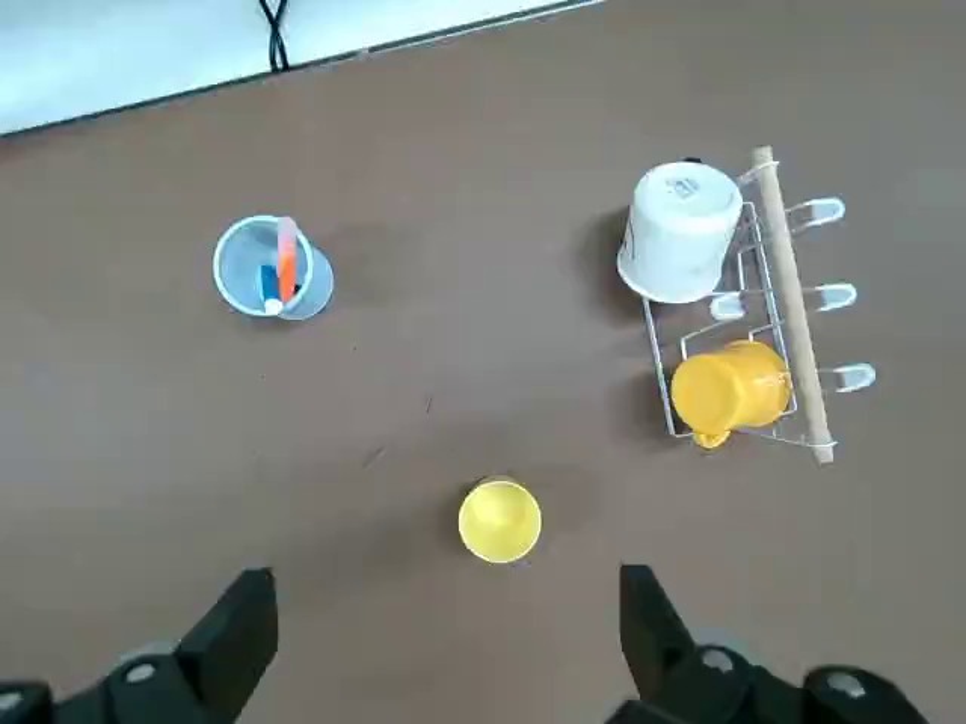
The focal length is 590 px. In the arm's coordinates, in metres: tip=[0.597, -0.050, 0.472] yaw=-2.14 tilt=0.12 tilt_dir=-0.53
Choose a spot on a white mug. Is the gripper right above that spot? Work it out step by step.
White mug: pixel (679, 231)
Spot straight below the gripper: (481, 419)
Offset right in the image ≈ 0.159 m
Offset up in the image ≈ 0.161 m
Image right, in the arm's axes = (cos(yaw), sin(yaw)) = (cos(-2.14), sin(-2.14)) = (-0.539, -0.842)
Image up, in the arm's axes = (-sin(yaw), cos(yaw)) = (0.842, -0.539)
Move = offset right · image right + offset up · image up = 0.159 · (-0.539, -0.842) + 0.161 · (0.842, -0.539) = (0.050, -0.221) m
New position = tip + move = (0.597, -0.050) + (0.050, -0.221) = (0.647, -0.271) m
Length of the move = √(0.050² + (-0.221)²) = 0.227 m
Lined up (within 0.02 m)? 0.227 ≥ 0.02, so no
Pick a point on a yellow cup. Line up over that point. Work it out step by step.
Yellow cup: pixel (501, 521)
Spot straight below the gripper: (481, 419)
Offset right in the image ≈ 0.021 m
Offset up in the image ≈ -0.098 m
Image right, in the arm's axes = (cos(yaw), sin(yaw)) = (cos(-2.14), sin(-2.14)) = (-0.539, -0.842)
Image up, in the arm's axes = (-sin(yaw), cos(yaw)) = (0.842, -0.539)
Move = offset right · image right + offset up · image up = 0.021 · (-0.539, -0.842) + (-0.098) · (0.842, -0.539) = (-0.094, 0.035) m
New position = tip + move = (0.597, -0.050) + (-0.094, 0.035) = (0.503, -0.015) m
Length of the move = √((-0.094)² + 0.035²) = 0.100 m
Lined up before moving (within 0.02 m)? 0.100 ≥ 0.02, so no
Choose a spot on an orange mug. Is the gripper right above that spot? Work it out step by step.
Orange mug: pixel (731, 388)
Spot straight below the gripper: (481, 419)
Offset right in the image ≈ 0.199 m
Offset up in the image ≈ 0.037 m
Image right, in the arm's axes = (cos(yaw), sin(yaw)) = (cos(-2.14), sin(-2.14)) = (-0.539, -0.842)
Image up, in the arm's axes = (-sin(yaw), cos(yaw)) = (0.842, -0.539)
Move = offset right · image right + offset up · image up = 0.199 · (-0.539, -0.842) + 0.037 · (0.842, -0.539) = (-0.076, -0.188) m
New position = tip + move = (0.597, -0.050) + (-0.076, -0.188) = (0.521, -0.238) m
Length of the move = √((-0.076)² + (-0.188)²) = 0.203 m
Lined up (within 0.02 m)? 0.203 ≥ 0.02, so no
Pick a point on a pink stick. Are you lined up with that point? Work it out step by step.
Pink stick: pixel (287, 263)
Spot straight below the gripper: (481, 419)
Offset right in the image ≈ -0.174 m
Offset up in the image ≈ 0.151 m
Image right, in the arm's axes = (cos(yaw), sin(yaw)) = (cos(-2.14), sin(-2.14)) = (-0.539, -0.842)
Image up, in the arm's axes = (-sin(yaw), cos(yaw)) = (0.842, -0.539)
Move = offset right · image right + offset up · image up = -0.174 · (-0.539, -0.842) + 0.151 · (0.842, -0.539) = (0.221, 0.065) m
New position = tip + move = (0.597, -0.050) + (0.221, 0.065) = (0.818, 0.015) m
Length of the move = √(0.221² + 0.065²) = 0.230 m
Lined up (within 0.02 m)? 0.230 ≥ 0.02, so no
